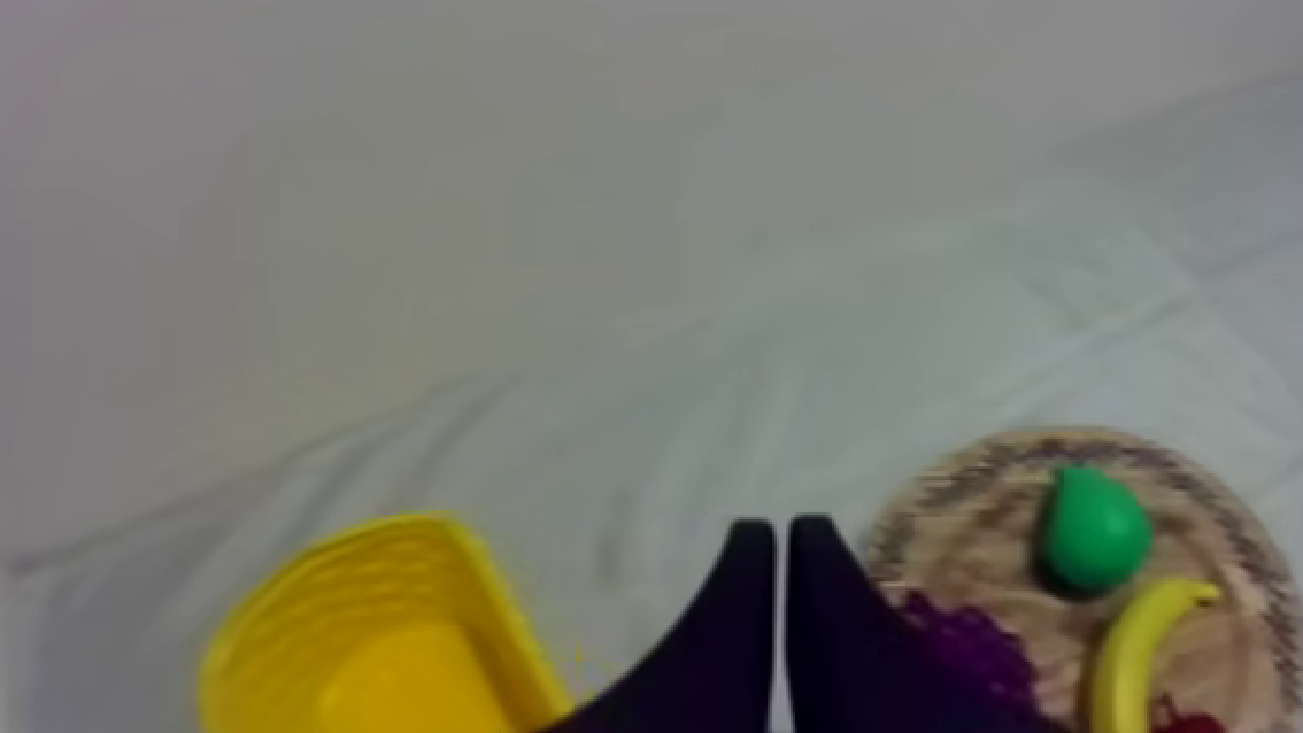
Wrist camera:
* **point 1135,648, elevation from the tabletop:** 35mm
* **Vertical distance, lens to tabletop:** 526mm
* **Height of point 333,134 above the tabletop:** 244mm
